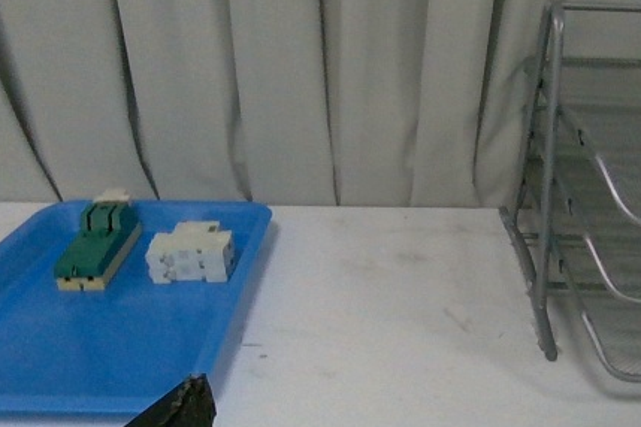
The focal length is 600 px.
**In this gripper camera view, is the green-and-cream component narrow enough to fit between fingers that open to 4 inches? (Y/N)**
Y

**To get to the blue tray @ (3, 341), does the rack @ (555, 190) need to travel up or down in the frame?**
Down

**Across the image, toward the blue tray @ (3, 341), which way does the white block @ (193, 254) need to go? Left or right?**
Left

**Is the white block @ (193, 254) narrow enough for the jaws at an opening of 1.8 inches? (Y/N)**
N

